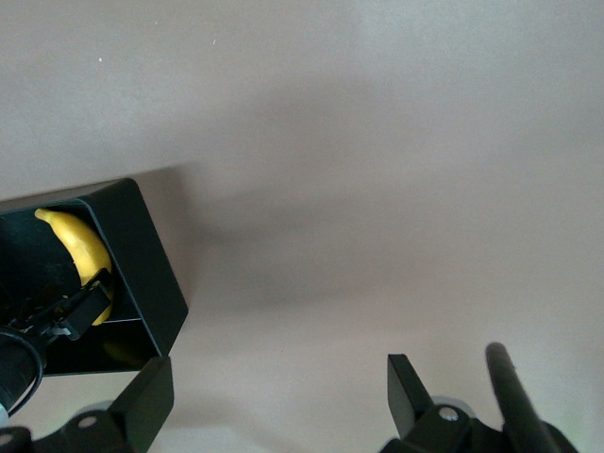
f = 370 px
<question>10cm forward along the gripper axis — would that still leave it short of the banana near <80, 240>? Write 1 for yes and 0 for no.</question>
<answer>1</answer>
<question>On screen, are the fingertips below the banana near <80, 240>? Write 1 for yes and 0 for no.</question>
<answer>1.</answer>
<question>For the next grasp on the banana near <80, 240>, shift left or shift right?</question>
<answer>Left, judging by the image.</answer>
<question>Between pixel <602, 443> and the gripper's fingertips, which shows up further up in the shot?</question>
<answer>The gripper's fingertips are further up in the shot.</answer>
